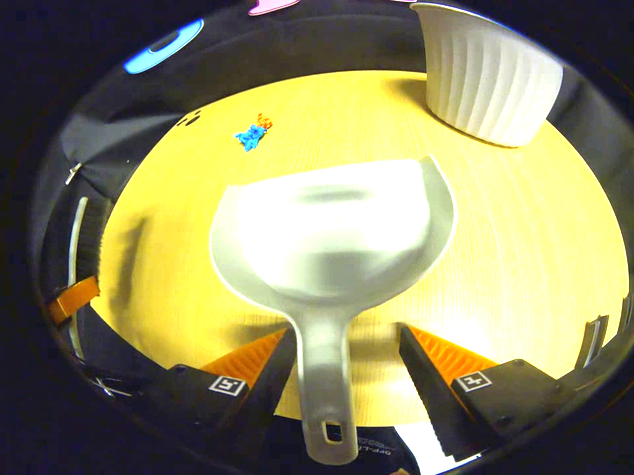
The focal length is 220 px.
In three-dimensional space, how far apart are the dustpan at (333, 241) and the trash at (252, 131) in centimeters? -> 22.5
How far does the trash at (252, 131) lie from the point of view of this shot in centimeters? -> 26.1
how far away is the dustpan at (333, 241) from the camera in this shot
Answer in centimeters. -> 17.5
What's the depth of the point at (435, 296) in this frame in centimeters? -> 13.8
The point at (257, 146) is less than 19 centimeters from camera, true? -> no
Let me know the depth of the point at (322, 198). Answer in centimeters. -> 19.1
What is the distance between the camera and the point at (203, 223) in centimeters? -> 23.0
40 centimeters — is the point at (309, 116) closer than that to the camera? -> yes
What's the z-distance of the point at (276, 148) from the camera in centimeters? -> 25.5
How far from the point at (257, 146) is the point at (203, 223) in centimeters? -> 14.2
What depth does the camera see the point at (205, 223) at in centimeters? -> 22.9
